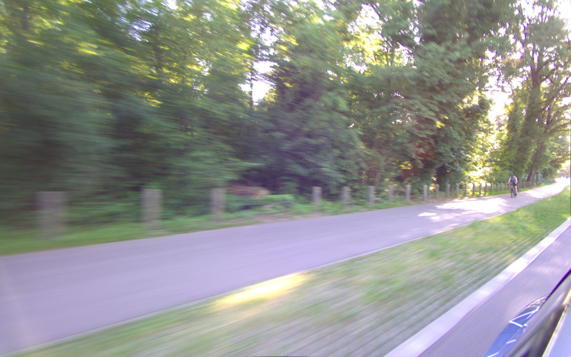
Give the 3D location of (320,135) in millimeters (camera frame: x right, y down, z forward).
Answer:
(1398, -1366, 10679)

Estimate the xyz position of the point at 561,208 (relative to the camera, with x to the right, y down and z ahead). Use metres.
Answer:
(12.96, 1.48, 13.65)

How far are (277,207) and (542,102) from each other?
1338 inches

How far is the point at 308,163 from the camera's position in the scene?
11.3 m

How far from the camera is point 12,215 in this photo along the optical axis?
597cm

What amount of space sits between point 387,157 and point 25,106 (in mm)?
14113

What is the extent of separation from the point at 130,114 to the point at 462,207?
13417 mm

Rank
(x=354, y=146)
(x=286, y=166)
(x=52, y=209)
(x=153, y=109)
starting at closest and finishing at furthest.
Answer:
(x=52, y=209) < (x=153, y=109) < (x=286, y=166) < (x=354, y=146)

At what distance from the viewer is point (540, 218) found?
10278 millimetres

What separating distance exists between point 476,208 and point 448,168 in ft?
26.1

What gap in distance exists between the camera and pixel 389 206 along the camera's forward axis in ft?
40.0

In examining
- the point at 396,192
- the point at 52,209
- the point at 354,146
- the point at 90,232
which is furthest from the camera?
the point at 396,192

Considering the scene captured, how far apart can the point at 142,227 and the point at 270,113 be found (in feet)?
28.5

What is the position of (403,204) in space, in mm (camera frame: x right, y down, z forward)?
(5381, 1264, 13068)

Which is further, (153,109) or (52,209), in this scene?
(153,109)

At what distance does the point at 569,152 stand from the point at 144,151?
107440 millimetres

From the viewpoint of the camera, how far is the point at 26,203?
6263mm

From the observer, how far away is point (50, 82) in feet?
17.0

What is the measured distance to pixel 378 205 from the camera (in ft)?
39.1

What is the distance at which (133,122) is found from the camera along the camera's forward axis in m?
7.99

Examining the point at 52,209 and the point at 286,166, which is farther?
the point at 286,166

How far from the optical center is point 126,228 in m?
6.25

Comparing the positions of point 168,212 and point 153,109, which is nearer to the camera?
point 168,212
